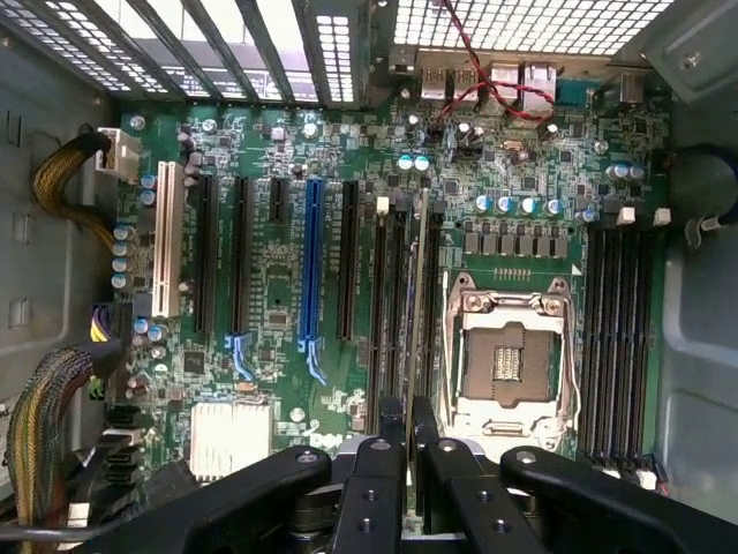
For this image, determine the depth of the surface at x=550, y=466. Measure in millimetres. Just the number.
100

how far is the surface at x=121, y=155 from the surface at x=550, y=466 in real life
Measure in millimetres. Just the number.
246

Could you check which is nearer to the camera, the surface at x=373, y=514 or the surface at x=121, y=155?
surface at x=373, y=514

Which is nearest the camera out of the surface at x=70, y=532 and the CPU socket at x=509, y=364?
surface at x=70, y=532

